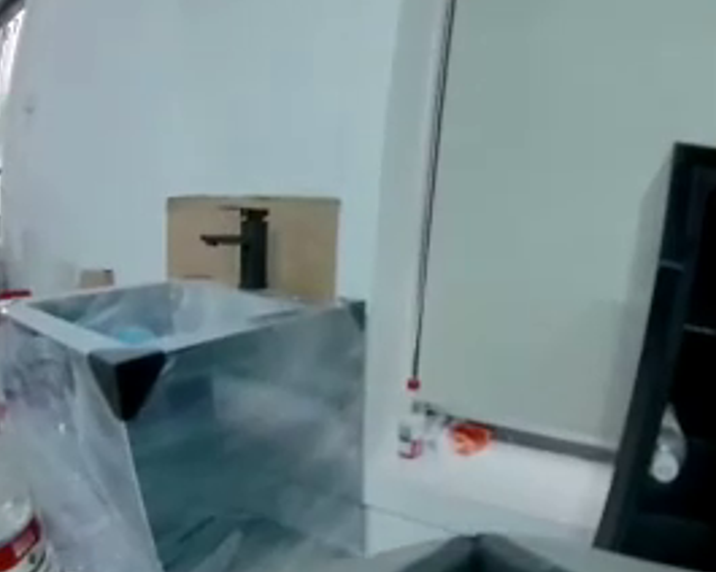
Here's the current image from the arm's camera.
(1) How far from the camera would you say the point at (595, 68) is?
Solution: roughly 81.4 cm
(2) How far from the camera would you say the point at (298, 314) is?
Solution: roughly 75.3 cm
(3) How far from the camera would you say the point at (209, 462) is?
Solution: roughly 57.3 cm
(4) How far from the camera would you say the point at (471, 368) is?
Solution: roughly 105.5 cm
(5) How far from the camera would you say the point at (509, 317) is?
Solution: roughly 98.5 cm
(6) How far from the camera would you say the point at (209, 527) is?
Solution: roughly 57.1 cm
